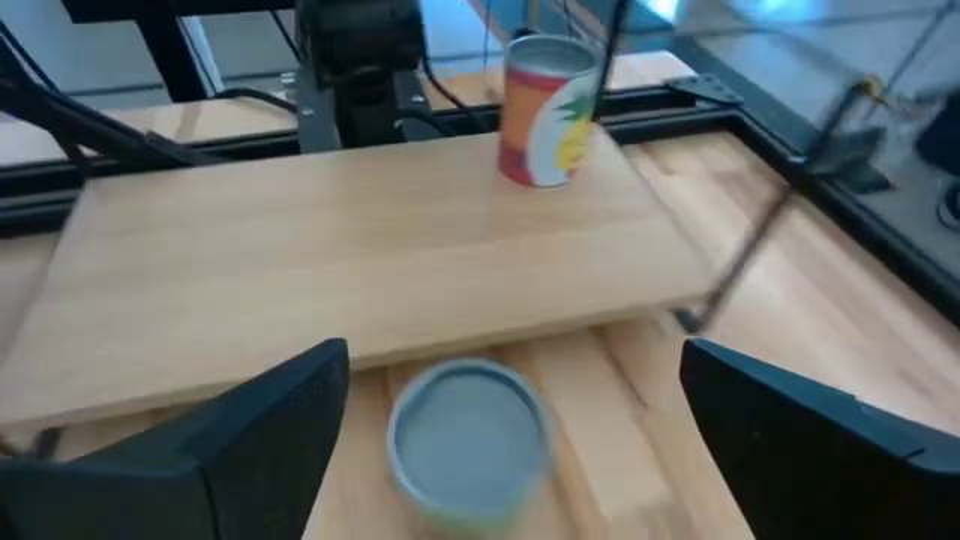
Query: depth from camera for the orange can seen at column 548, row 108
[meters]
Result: 0.307 meters, roughly.
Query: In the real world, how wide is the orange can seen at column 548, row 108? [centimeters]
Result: I'd estimate 5.9 centimeters.
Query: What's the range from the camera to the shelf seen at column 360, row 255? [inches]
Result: About 11.8 inches from the camera.
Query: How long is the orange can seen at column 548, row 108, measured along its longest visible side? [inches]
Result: 3.9 inches or so.
